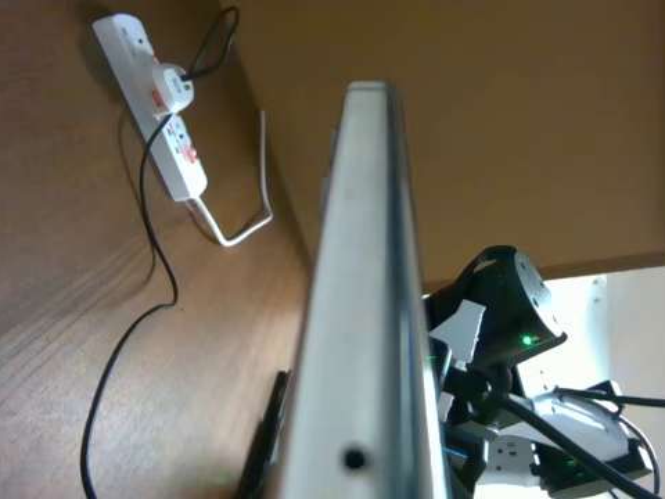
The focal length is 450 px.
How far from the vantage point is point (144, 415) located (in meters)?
0.442

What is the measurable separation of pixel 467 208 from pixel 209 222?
0.529 metres

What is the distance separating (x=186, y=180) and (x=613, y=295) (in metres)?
2.856

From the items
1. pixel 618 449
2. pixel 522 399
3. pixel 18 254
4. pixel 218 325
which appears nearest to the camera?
pixel 522 399

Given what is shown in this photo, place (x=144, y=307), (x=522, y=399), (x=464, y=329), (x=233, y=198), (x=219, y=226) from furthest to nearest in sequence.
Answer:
1. (x=233, y=198)
2. (x=219, y=226)
3. (x=144, y=307)
4. (x=522, y=399)
5. (x=464, y=329)

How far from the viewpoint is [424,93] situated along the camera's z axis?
0.817 meters

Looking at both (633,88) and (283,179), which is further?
(283,179)

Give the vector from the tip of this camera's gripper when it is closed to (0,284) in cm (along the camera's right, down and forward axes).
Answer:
(-23.9, -0.9, 24.1)

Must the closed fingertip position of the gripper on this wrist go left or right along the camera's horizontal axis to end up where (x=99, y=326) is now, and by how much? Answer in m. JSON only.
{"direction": "left", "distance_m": 0.210}

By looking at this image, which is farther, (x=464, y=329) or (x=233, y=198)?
(x=233, y=198)

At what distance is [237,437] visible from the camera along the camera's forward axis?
59.1cm

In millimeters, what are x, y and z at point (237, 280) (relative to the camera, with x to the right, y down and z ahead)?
(-137, 46, 677)

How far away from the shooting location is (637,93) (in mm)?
735

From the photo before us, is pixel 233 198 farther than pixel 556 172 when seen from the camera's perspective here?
No

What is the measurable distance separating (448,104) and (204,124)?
43.3cm

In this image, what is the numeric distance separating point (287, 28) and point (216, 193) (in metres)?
0.363

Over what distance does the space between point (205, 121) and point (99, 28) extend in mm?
208

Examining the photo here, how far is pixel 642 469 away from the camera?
15.16 inches

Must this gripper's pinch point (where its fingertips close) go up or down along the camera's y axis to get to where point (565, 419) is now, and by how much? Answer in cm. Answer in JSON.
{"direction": "down", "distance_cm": 10.8}

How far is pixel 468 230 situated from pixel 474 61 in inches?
13.10

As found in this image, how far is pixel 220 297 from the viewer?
62.3 cm

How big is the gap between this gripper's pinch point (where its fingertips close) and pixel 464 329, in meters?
0.120

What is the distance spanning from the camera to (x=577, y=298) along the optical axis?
269.5 centimetres

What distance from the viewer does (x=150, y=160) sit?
1.743ft

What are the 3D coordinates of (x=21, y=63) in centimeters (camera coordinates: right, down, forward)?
(-25.3, -15.3, 39.1)

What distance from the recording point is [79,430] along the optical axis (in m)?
0.372

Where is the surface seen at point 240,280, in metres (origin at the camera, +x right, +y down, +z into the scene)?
(-0.135, 0.047, 0.687)
